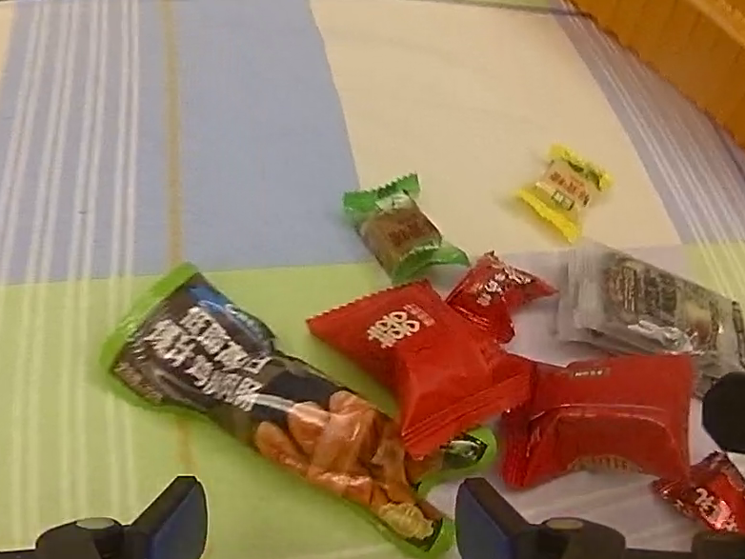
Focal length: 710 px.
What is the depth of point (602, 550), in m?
0.09
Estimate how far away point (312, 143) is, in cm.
28.0
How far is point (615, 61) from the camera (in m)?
0.36
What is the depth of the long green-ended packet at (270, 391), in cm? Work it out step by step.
Actual size ≈ 10.1 cm
Endpoints: (129, 311), (431, 482)
Apparent size = sqrt((431 - 129)^2 + (482 - 311)^2) = 347 px
Distance from the camera = focal length * actual size / apparent size = 710 * 10.1 / 347 = 20.7 cm
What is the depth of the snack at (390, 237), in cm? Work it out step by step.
Actual size ≈ 2.4 cm
Endpoints: (369, 251), (426, 216)
Apparent size = sqrt((426 - 369)^2 + (251 - 216)^2) = 67 px
Distance from the camera = focal length * actual size / apparent size = 710 * 2.4 / 67 = 25.4 cm
